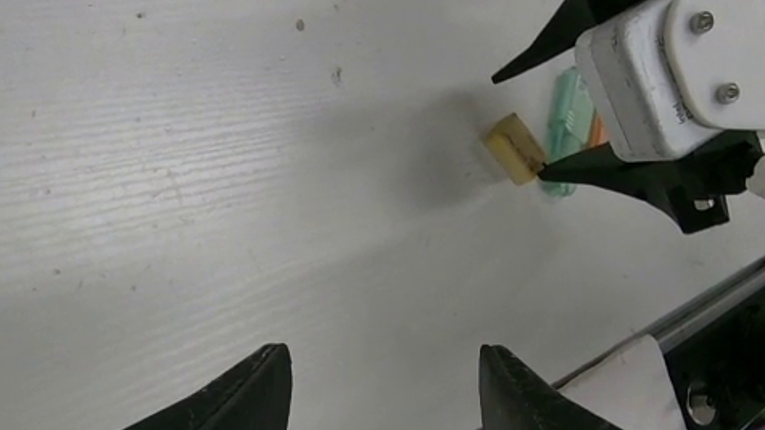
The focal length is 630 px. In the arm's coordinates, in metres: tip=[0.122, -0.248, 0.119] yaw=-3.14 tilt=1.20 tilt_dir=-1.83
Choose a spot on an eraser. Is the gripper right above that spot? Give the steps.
Eraser: pixel (514, 152)
Going straight down, the gripper lands at: (226, 389)
Gap right in the image ≈ 0.142 m
Gap up in the image ≈ 0.130 m
Image right, in the arm's axes = (cos(yaw), sin(yaw)) = (cos(-3.14), sin(-3.14)) = (-1.000, -0.002)
Image up, in the arm's axes = (-sin(yaw), cos(yaw)) = (0.002, -1.000)
Move = gap right × image right + gap up × image up = 0.142 × (-1.000, -0.002) + 0.130 × (0.002, -1.000) = (-0.142, -0.130) m
Target = tip + move = (0.122, -0.248) + (-0.142, -0.130) = (-0.020, -0.378) m
Length of the move = √((-0.142)² + (-0.130)²) = 0.193 m
Lined up (within 0.02 m)? 0.193 ≥ 0.02, so no
